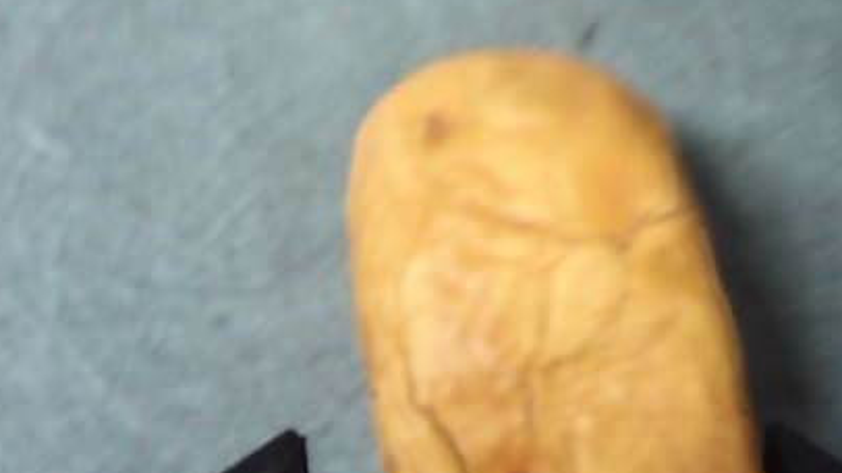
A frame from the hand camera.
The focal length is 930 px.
(1) How far must I translate sideways so my jaws align with the potato located at (x=550, y=337)?
Solution: Right by 0.1 centimetres.
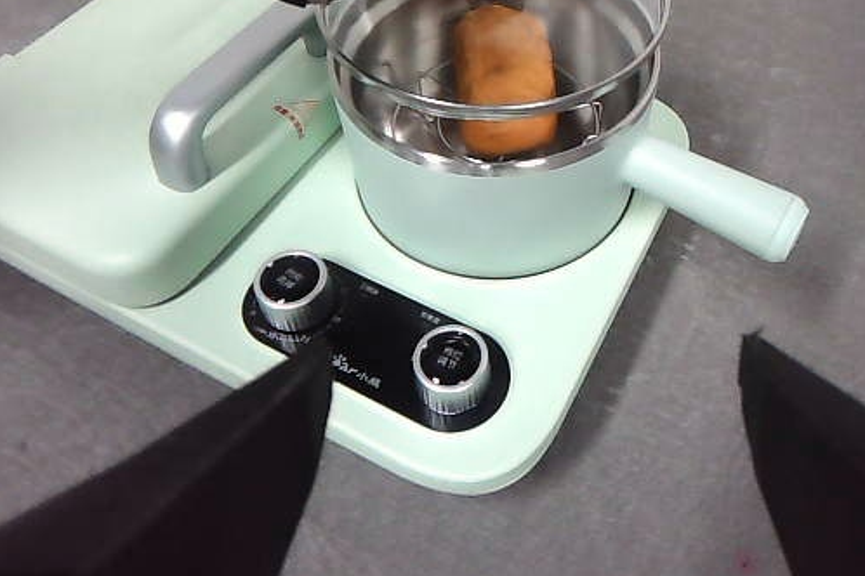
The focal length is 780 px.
(2) How far must I translate sideways so my jaws align with the orange-brown potato located at (x=504, y=52)?
Solution: Left by 1.5 centimetres.
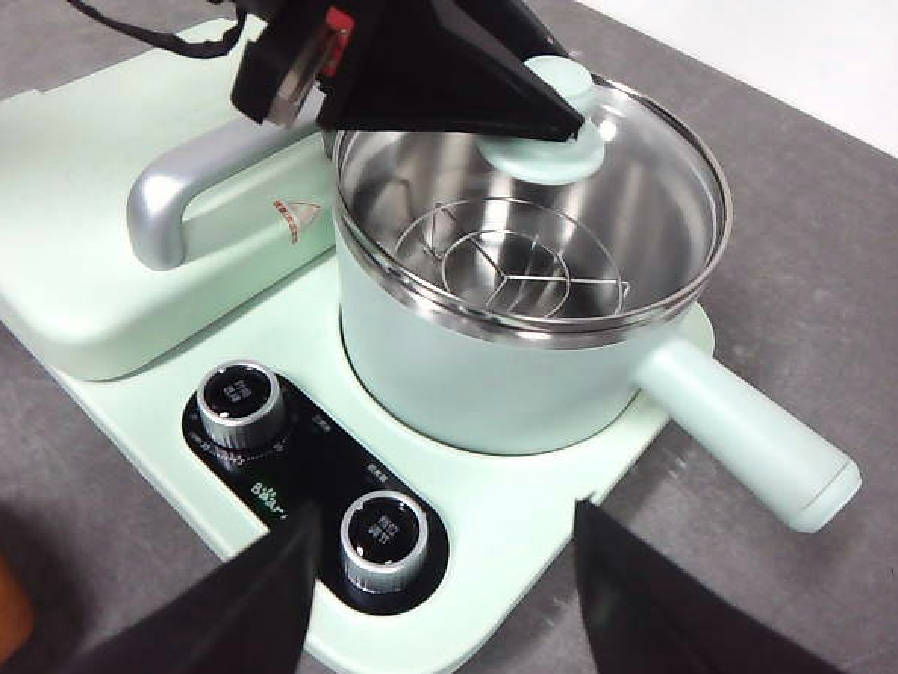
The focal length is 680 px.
(3) How far must I translate sideways so my jaws align with the pot located at (x=488, y=329)?
Solution: Right by 1.4 centimetres.
